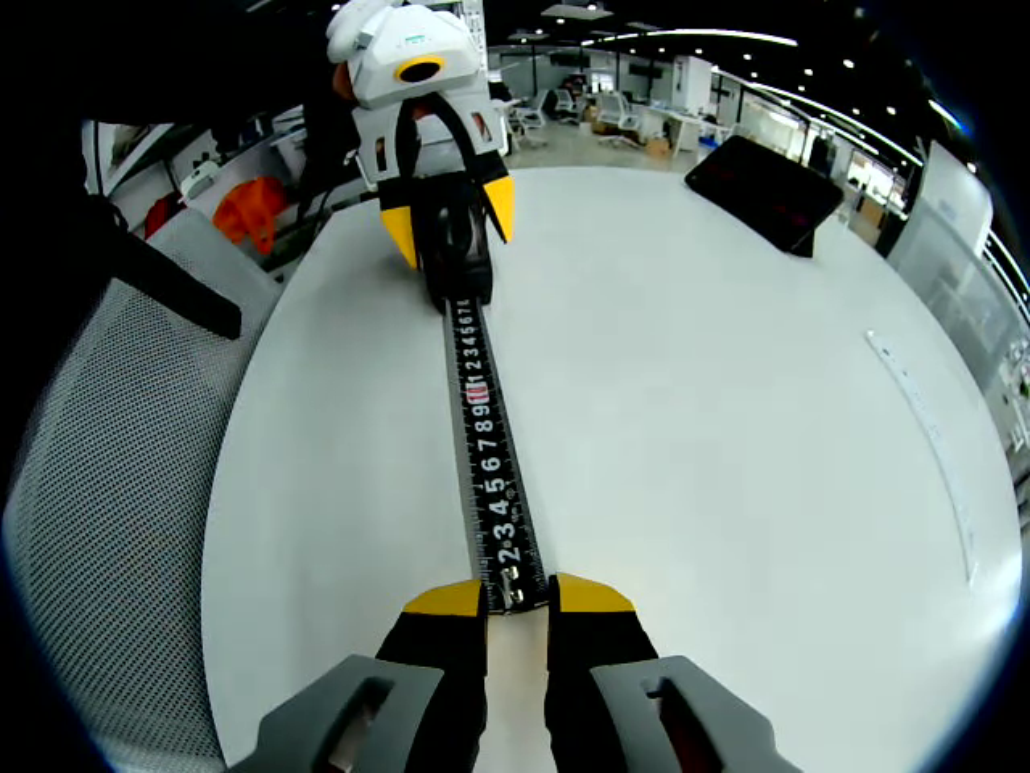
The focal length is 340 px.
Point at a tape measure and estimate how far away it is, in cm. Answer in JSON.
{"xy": [499, 522], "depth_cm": 13.1}
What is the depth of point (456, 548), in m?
0.137
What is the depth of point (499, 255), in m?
0.270
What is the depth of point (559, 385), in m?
0.184
